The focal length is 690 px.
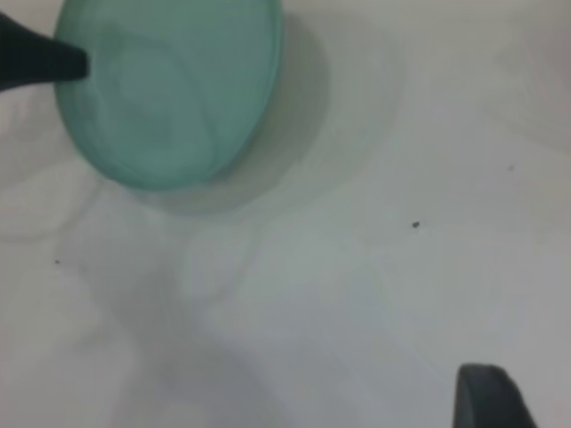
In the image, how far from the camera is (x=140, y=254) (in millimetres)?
543

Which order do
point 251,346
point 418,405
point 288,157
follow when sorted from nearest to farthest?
1. point 418,405
2. point 251,346
3. point 288,157

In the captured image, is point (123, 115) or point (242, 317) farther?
point (123, 115)

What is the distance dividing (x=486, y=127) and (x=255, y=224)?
0.573ft

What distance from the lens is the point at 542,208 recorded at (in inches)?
16.78

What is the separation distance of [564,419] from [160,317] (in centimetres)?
28.0

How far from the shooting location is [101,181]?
23.56 inches

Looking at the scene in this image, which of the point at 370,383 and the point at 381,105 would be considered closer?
the point at 370,383

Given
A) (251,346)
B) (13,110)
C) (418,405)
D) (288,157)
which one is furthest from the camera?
(13,110)

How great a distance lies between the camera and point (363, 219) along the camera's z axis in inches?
18.72

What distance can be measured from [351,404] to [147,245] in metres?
0.21

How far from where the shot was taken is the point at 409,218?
18.14 inches

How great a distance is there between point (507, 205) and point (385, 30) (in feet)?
0.61

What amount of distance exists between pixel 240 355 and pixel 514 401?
0.37 m

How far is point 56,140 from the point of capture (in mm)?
647

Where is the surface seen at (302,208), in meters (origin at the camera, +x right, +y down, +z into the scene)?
(0.012, -0.004, 0.500)

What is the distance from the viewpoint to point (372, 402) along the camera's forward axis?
0.41 m

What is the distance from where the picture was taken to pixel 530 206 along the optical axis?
1.413ft

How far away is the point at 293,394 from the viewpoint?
43.6 centimetres

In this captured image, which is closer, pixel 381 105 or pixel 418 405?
pixel 418 405

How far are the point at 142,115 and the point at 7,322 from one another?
20.2cm

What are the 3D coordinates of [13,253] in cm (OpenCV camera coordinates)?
(-23.3, 3.4, 60.2)

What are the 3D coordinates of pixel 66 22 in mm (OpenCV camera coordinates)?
(-177, -155, 577)
